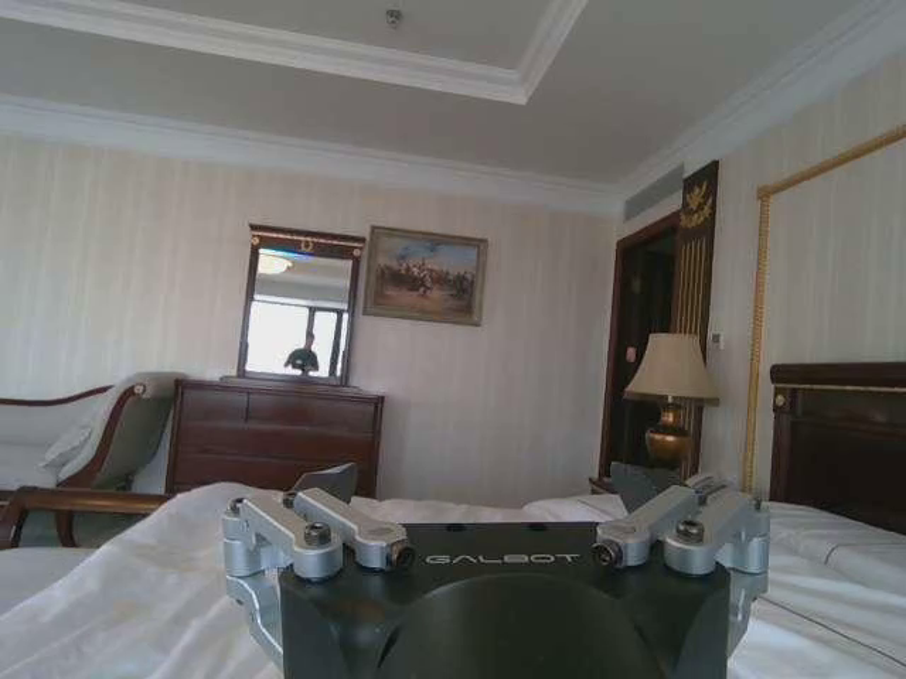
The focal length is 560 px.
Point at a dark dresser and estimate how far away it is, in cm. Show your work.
Position in the image: (276, 440)
Edges: (170, 436), (380, 437)
Apparent span = √((380 - 170)² + (437 - 436)²) = 210 px
Actual span ≈ 110.3 cm
Distance = focal length · actual span / apparent span = 560 · 110.3 / 210 = 294.1 cm
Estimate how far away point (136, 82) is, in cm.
292.7
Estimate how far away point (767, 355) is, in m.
2.265
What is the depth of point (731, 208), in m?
2.613
